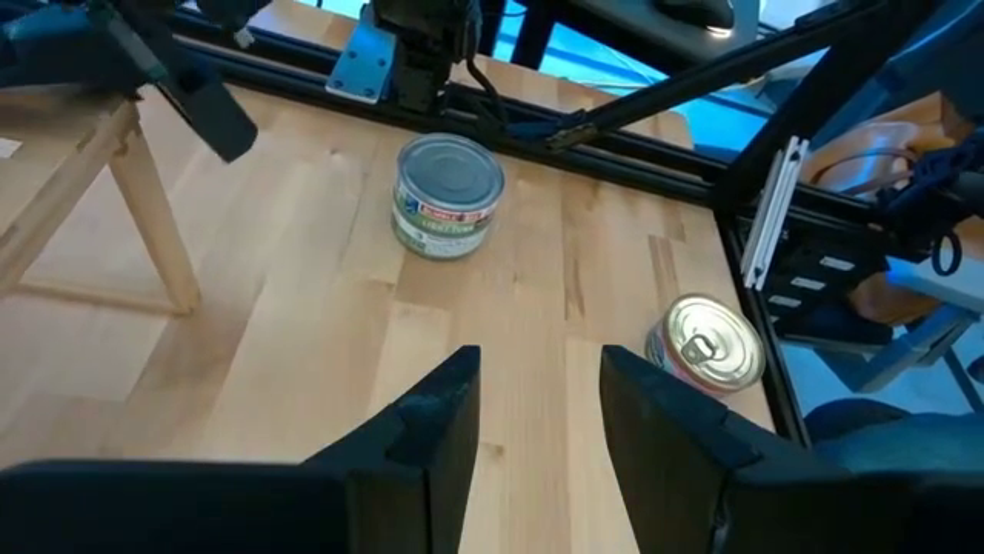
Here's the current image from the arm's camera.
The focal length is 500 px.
Prompt: Advance the TCP 120 millimeters along its approach direction: would it remain short of the can @ (701, 340)?
[A] Yes
[B] No
Response: A

Prompt: Please give the three-axis offset from the jaws to the silver-lidded tuna tin @ (449, 171).
[A] 47 millimeters left, 5 millimeters up and 288 millimeters forward
[B] 47 millimeters right, 5 millimeters up and 288 millimeters forward
Response: A

Prompt: Is the can @ (701, 340) rightward of where the gripper currently is?
[A] Yes
[B] No
Response: A

